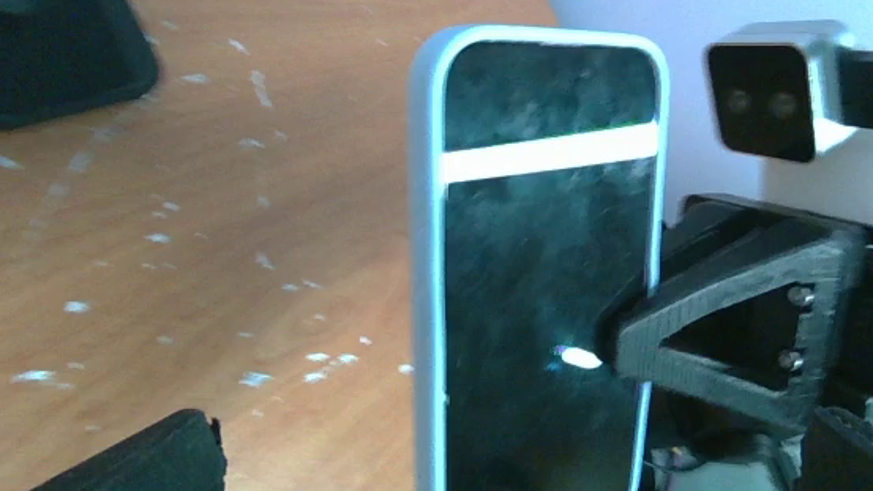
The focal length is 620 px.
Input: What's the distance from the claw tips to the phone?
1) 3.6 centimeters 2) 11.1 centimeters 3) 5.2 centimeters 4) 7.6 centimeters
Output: 4
